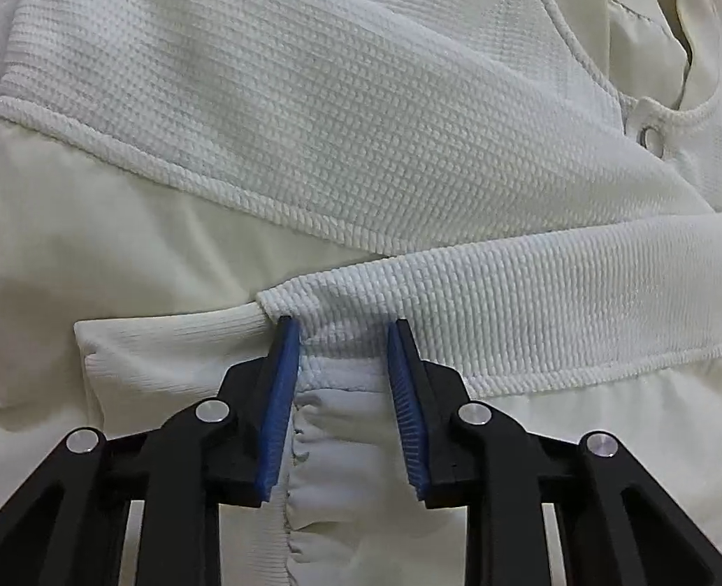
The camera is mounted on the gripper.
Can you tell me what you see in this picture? A two-fingered gripper is positioned over off-white clothing with waffle-textured and smooth fabric panels.
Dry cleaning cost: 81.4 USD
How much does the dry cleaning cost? 81.4 USD
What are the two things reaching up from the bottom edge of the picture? They are the two black fingers of your gripper, with blue pads on their inner sides.
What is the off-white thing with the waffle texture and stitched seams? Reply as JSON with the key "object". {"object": "garment"}
camera to the surface at (581, 103) distance pls
(Unit: cm) Just the number. 14.8
